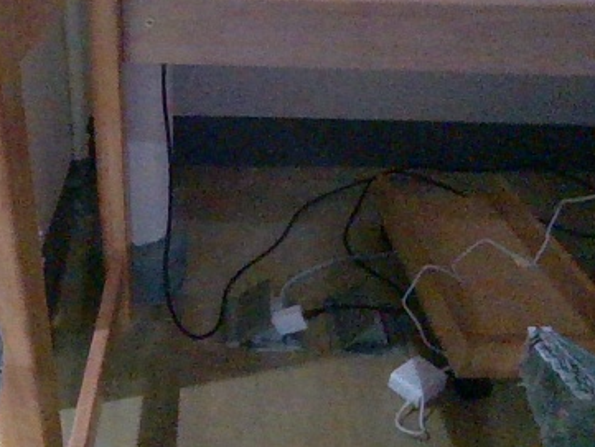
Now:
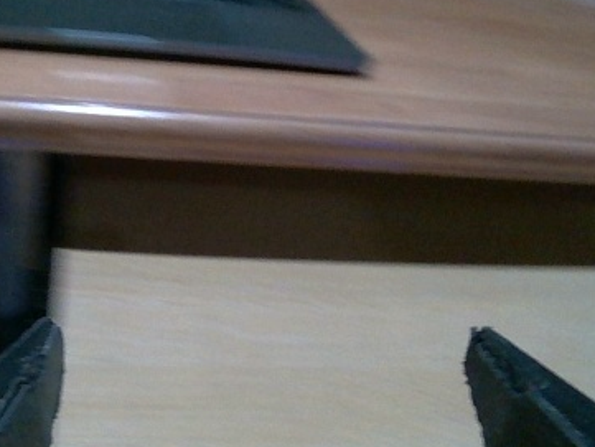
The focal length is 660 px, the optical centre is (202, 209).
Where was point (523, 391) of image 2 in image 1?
on the gripper
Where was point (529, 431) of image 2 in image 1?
on the gripper
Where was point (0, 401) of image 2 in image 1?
on the gripper
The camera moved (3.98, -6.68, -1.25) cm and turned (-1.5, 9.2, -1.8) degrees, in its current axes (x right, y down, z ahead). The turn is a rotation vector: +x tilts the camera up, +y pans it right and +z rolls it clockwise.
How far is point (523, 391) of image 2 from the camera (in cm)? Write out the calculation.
Match in image 1: it moves with the camera, so can't triangulate
Depth by eye ~ 8.4 cm
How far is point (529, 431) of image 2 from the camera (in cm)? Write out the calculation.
Match in image 1: it moves with the camera, so can't triangulate
Depth by eye ~ 8.3 cm
